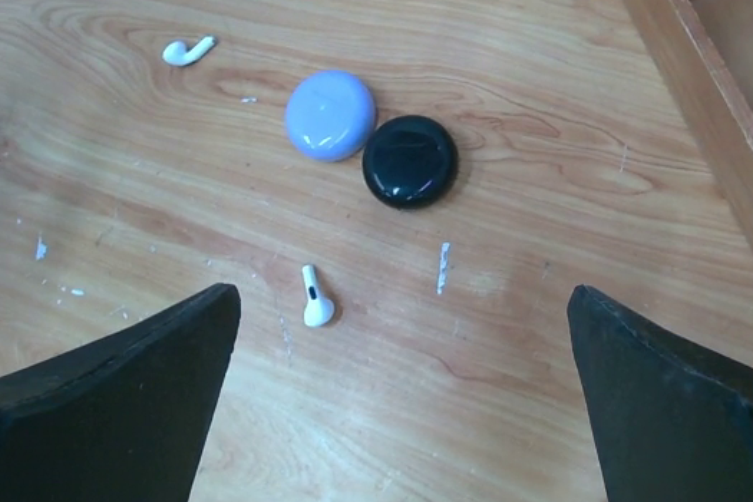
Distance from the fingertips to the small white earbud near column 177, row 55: 270 mm.
